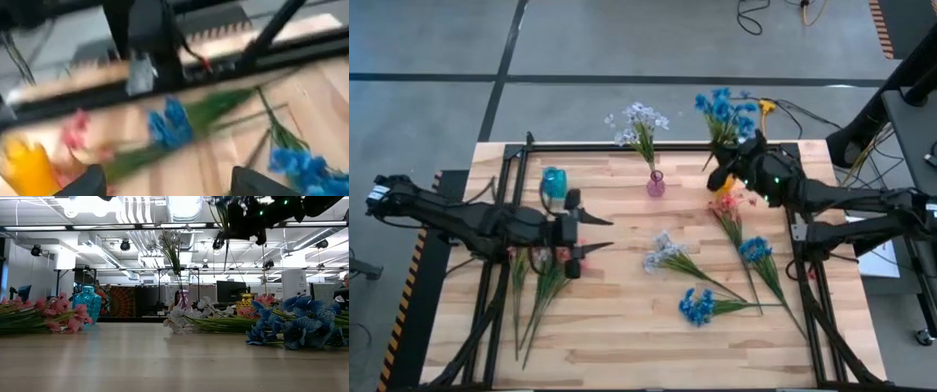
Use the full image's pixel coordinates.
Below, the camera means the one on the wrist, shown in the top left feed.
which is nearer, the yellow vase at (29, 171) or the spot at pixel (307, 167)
spot at pixel (307, 167)
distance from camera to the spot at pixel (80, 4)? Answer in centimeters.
94.2
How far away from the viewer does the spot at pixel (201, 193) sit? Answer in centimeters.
47.4
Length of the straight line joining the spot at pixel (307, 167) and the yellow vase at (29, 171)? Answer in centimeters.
36.3
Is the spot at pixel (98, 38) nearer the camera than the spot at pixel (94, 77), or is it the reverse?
spot at pixel (94, 77)
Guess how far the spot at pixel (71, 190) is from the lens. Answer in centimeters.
8.4
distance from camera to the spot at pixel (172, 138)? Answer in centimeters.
54.5
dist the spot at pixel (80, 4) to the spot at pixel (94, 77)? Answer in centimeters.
25.6
